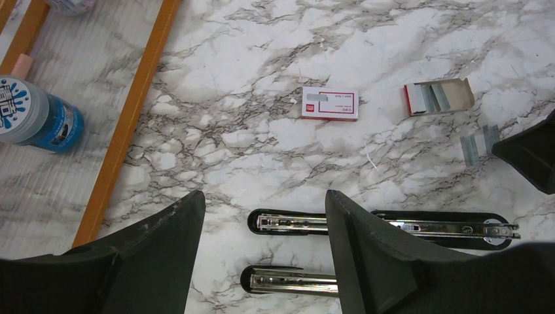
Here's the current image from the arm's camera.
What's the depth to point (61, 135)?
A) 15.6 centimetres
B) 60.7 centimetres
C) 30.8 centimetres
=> C)
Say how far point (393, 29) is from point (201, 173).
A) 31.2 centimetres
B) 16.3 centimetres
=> A)
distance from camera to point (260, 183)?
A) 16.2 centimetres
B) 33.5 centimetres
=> B)
